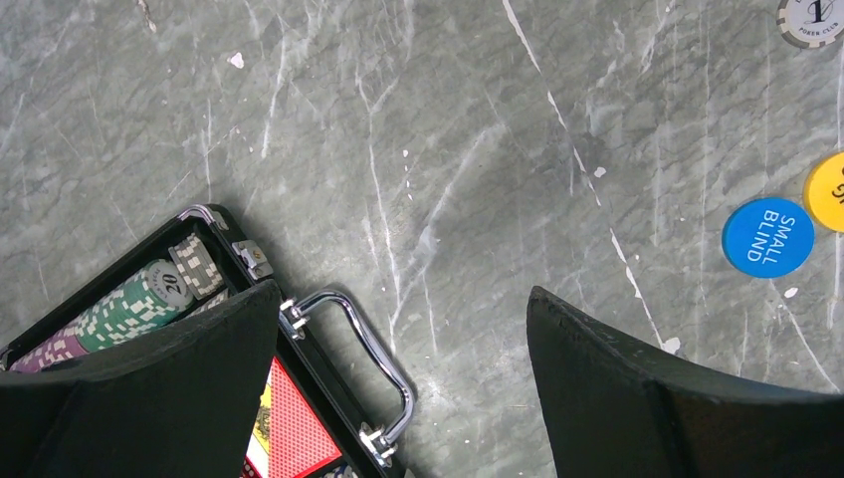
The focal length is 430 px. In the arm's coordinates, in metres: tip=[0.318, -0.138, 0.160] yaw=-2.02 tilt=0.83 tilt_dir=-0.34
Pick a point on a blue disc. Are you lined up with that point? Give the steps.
Blue disc: at (768, 229)
Spot straight below the gripper: (437, 254)
Gap right in the image ≈ 0.206 m
Gap up in the image ≈ 0.021 m
Image right, in the arm's axes = (cos(yaw), sin(yaw)) = (cos(-2.02), sin(-2.02)) = (-0.434, -0.901)
Image up, in the arm's axes = (-sin(yaw), cos(yaw)) = (0.901, -0.434)
Move = gap right × image right + gap up × image up = 0.206 × (-0.434, -0.901) + 0.021 × (0.901, -0.434) = (-0.070, -0.195) m
New position = tip + move = (0.318, -0.138) + (-0.070, -0.195) = (0.248, -0.333) m
Length of the move = √((-0.070)² + (-0.195)²) = 0.207 m
Lined up (within 0.02 m)? 0.207 ≥ 0.02, so no
